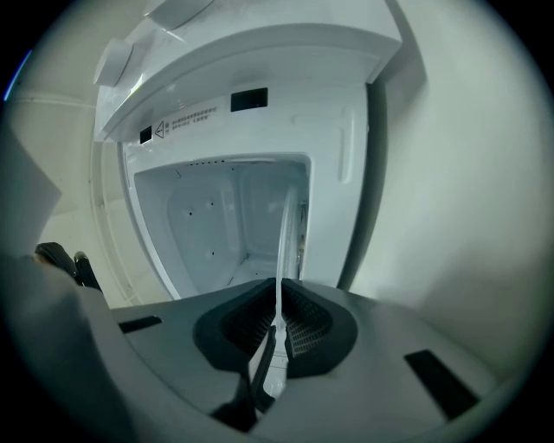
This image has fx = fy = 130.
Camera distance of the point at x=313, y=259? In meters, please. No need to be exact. Looks like 0.09 m.
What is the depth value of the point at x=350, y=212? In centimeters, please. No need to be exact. I'd estimate 7 cm.
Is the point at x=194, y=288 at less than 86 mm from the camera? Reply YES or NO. NO.
